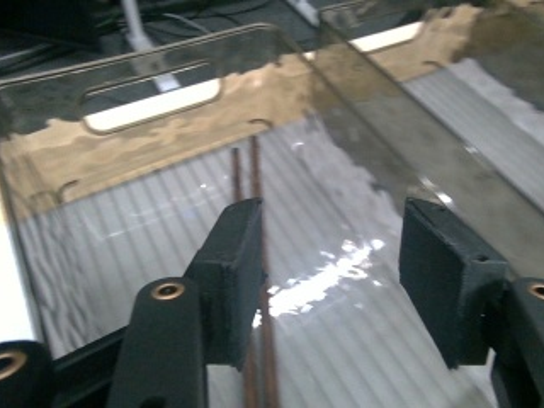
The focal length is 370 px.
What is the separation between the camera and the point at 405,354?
18.6 cm

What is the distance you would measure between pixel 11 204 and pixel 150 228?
8.5cm

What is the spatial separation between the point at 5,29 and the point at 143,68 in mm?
1409

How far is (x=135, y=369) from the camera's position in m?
0.053

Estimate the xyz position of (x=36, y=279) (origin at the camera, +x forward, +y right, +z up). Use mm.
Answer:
(131, -80, -26)

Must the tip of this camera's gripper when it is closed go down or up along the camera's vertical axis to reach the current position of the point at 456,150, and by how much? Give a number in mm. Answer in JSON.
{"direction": "up", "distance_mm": 34}

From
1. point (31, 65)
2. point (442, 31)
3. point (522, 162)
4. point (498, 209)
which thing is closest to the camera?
point (498, 209)

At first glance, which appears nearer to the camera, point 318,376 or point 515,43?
point 318,376

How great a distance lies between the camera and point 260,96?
0.256 m

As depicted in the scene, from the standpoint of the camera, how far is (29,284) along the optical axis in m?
0.126

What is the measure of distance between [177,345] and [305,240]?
169 mm

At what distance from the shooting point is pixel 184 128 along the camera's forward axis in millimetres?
248

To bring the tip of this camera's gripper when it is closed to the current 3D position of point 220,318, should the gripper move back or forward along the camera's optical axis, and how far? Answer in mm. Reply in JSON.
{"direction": "back", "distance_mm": 39}

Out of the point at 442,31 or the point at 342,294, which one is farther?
the point at 442,31

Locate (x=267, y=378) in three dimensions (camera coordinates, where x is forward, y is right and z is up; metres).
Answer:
(0.177, -0.002, -0.084)

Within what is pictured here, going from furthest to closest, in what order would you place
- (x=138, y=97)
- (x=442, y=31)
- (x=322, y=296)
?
(x=442, y=31) → (x=138, y=97) → (x=322, y=296)

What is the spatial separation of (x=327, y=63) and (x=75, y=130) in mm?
158

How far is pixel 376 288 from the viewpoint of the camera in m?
0.206

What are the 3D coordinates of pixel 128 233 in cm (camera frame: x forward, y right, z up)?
(22.1, -8.3, -1.7)

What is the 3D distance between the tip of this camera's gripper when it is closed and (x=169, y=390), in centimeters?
7.2

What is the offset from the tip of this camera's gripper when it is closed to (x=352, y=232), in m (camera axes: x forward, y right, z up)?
(0.114, 0.032, -0.010)

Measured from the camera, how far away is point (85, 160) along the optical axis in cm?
23.1

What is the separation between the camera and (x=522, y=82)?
28.4 cm

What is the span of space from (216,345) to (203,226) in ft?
0.507

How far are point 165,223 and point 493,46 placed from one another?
0.989 ft

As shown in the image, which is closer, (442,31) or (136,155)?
(136,155)

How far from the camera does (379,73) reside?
0.206m
